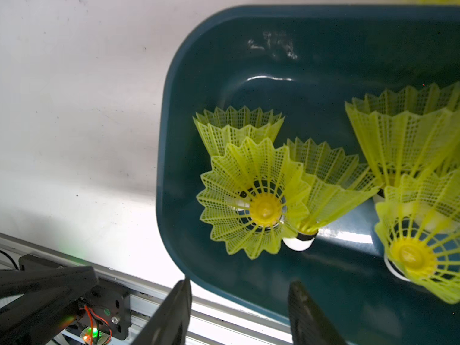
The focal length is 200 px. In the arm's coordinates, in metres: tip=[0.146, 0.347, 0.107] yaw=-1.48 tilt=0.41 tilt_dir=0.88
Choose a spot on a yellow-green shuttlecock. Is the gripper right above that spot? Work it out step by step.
Yellow-green shuttlecock: pixel (252, 197)
Going straight down, the gripper lands at: (254, 244)
Gap right in the image ~ -0.006 m
Gap up in the image ~ 0.027 m
Image right, in the arm's axes = (cos(yaw), sin(yaw)) = (cos(-1.48), sin(-1.48)) = (0.091, -0.996)
Image up, in the arm's axes = (-sin(yaw), cos(yaw)) = (0.996, 0.091)
Move = gap right * image right + gap up * image up = -0.006 * (0.091, -0.996) + 0.027 * (0.996, 0.091) = (0.026, 0.008) m
New position = tip + move = (0.146, 0.347) + (0.026, 0.008) = (0.172, 0.355) m
Length of the move = sqrt(0.026**2 + 0.008**2) = 0.027 m
Lined up (within 0.02 m)? 0.027 >= 0.02, so no
